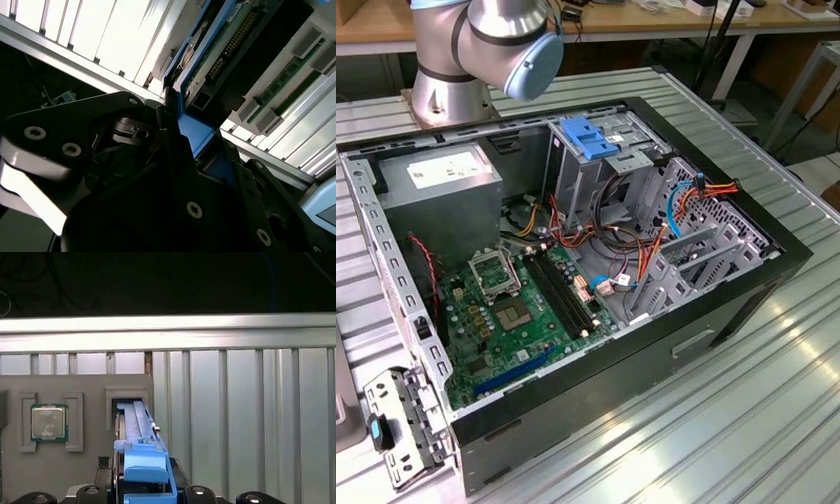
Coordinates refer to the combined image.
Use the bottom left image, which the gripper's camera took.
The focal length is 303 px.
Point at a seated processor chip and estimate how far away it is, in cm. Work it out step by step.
Pixel: (48, 423)
Opposite edges: (49, 404), (49, 441)
Span in pixels = 441 - 404 = 37 px
True span ≈ 3.6 cm
Depth = focal length * true span / span in pixels = 303 * 3.6 / 37 = 29.5 cm
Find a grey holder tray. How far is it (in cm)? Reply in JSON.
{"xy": [86, 388], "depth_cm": 31.0}
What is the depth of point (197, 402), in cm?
32.2
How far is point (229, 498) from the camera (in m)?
0.323
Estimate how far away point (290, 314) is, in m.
0.323
